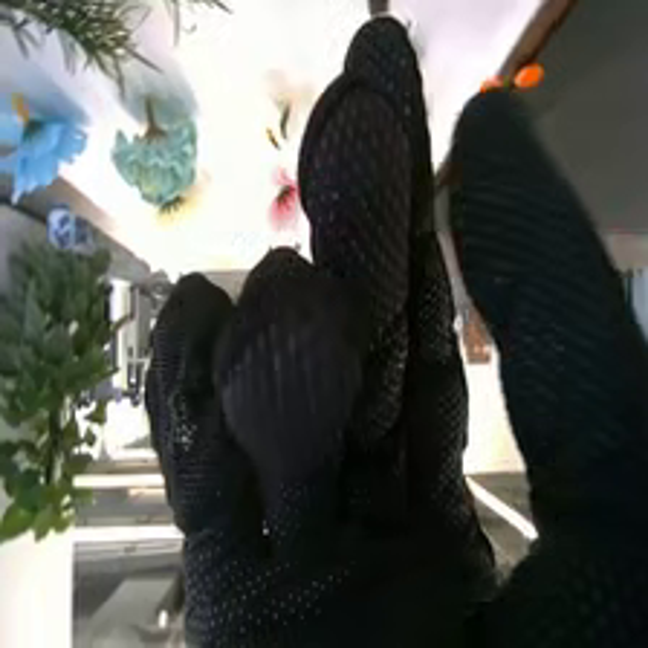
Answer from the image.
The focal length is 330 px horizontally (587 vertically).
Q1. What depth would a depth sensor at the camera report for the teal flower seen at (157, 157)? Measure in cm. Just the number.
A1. 20.8

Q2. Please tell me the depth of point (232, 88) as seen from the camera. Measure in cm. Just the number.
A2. 19.8

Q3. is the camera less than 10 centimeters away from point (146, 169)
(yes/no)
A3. No

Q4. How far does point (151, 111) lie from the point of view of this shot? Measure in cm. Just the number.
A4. 20.5

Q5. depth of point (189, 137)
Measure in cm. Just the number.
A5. 20.9

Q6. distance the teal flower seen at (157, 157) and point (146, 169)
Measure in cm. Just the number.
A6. 0.9

